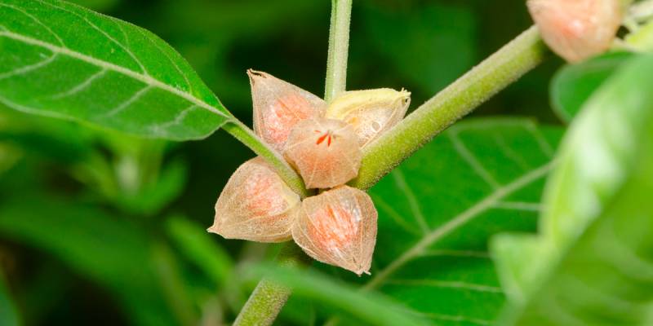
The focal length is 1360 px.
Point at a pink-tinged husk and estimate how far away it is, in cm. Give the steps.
Pixel: (255, 205)
Edges: (213, 232), (285, 184)
Span in pixels = √((285 - 213)² + (232 - 184)²) = 87 px
True span ≈ 1.7 cm
Depth = focal length × true span / span in pixels = 1360 × 1.7 / 87 = 26.6 cm
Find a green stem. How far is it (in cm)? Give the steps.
Pixel: (450, 107)
Edges: (349, 183), (540, 40)
Span in pixels = √((540 - 349)² + (183 - 40)²) = 239 px
True span ≈ 4.4 cm
Depth = focal length × true span / span in pixels = 1360 × 4.4 / 239 = 25.0 cm
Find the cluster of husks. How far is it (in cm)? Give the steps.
Pixel: (318, 168)
Edges: (287, 240), (344, 93)
Span in pixels = √((344 - 287)² + (240 - 93)²) = 158 px
True span ≈ 3.0 cm
Depth = focal length × true span / span in pixels = 1360 × 3.0 / 158 = 25.8 cm
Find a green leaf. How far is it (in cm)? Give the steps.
Pixel: (582, 82)
Edges: (553, 106), (627, 52)
Span in pixels = √((627 - 553)² + (106 - 52)²) = 92 px
True span ≈ 1.5 cm
Depth = focal length × true span / span in pixels = 1360 × 1.5 / 92 = 22.2 cm
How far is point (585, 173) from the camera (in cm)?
18.5
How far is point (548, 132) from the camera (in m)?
0.34
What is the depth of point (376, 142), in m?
0.26
